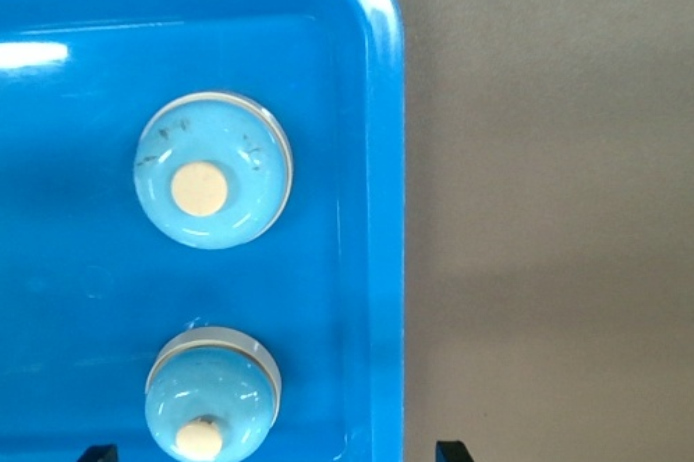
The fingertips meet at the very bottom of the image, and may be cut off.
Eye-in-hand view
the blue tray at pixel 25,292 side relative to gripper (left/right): Left
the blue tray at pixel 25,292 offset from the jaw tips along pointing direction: 9.2 centimeters
